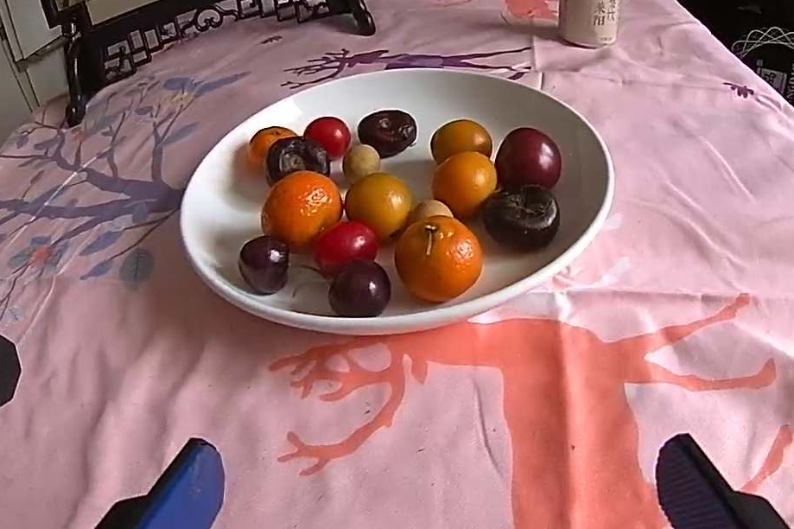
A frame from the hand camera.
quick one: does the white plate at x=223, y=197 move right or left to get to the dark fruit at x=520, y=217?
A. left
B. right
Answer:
B
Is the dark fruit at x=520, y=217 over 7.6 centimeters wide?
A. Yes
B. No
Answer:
B
